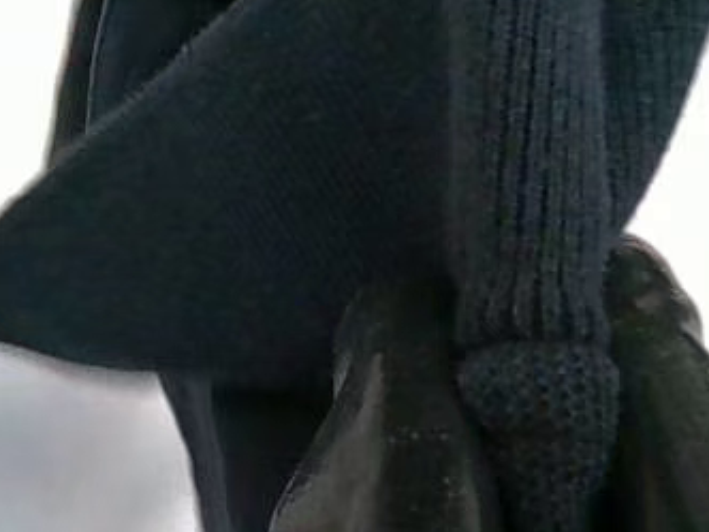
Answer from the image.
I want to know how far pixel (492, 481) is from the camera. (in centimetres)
About 6.0 cm from the camera.
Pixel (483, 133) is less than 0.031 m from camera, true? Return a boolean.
False
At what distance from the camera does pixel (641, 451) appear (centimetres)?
6.0 cm from the camera.
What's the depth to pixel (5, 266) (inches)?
Approximately 5.0 in.
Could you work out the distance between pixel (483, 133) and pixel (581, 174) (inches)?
Around 0.3 in.
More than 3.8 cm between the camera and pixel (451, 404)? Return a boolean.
True
